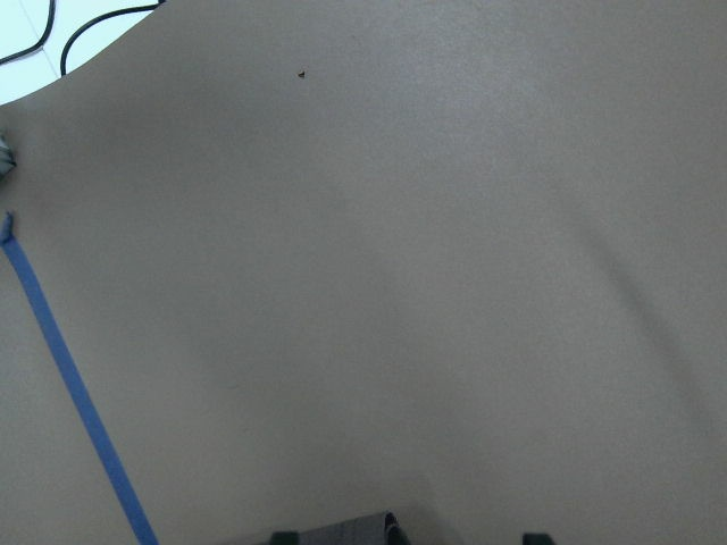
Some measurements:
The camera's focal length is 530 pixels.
please estimate depth for pixel 478,483
Measure in centimeters. Roughly is fine. Tell me briefly.
Answer:
23 centimetres from the camera.
delta depth pixel 60,61 vs pixel 565,42 (centimeters)? Roughly is fine. Tell me briefly.
Answer:
I'd say 17 centimetres.
Let me know the depth of pixel 479,219. Measure in centimeters. Roughly is fine. Tell me briefly.
Answer:
Approximately 24 centimetres.
Could you estimate how much farther pixel 86,198 is from the camera than pixel 452,168 (centimeters)? Roughly is fine. Tell me briefly.
Answer:
4 centimetres more distance.
